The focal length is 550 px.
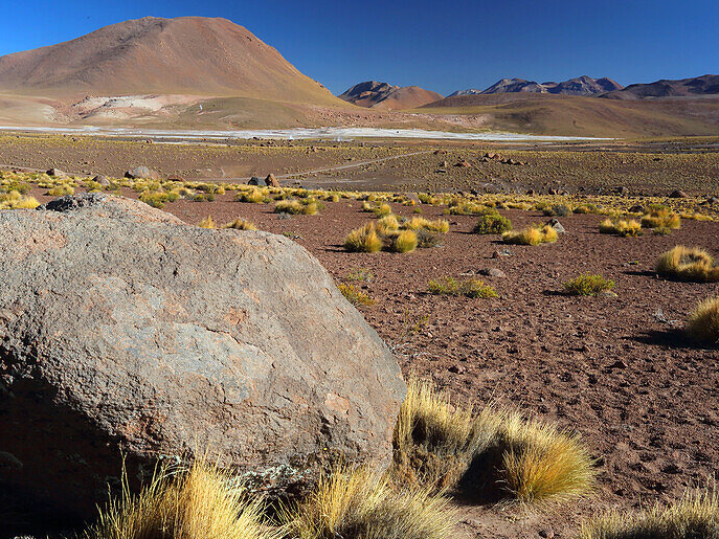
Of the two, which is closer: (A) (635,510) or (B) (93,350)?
(B) (93,350)

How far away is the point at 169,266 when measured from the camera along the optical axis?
307 cm

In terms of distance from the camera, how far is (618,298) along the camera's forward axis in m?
9.24

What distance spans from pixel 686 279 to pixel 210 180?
33028 millimetres

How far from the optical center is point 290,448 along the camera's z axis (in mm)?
2809

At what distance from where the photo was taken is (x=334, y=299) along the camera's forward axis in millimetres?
3711

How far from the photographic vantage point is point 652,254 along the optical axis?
13988mm

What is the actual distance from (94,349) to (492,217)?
53.2 feet

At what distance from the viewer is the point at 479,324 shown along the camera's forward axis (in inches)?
296

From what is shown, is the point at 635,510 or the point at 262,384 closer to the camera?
the point at 262,384

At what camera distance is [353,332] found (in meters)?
3.56

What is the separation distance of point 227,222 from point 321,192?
13.3 metres

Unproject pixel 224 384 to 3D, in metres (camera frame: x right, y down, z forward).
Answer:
(-0.65, 0.56, 2.67)

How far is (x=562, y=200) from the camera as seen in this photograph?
3084 centimetres

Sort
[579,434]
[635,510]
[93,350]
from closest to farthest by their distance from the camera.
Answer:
[93,350] < [635,510] < [579,434]

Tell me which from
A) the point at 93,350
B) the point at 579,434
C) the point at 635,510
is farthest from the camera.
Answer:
the point at 579,434

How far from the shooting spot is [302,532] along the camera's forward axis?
8.81 feet

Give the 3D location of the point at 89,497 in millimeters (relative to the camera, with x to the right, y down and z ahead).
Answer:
(-1256, 1068, 2591)

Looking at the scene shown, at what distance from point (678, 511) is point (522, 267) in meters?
9.26

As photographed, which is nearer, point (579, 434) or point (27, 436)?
point (27, 436)

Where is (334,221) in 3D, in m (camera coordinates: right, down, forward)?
(-0.81, -1.58, 18.34)

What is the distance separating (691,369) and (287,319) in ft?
16.5

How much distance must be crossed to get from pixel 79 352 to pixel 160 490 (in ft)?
2.31
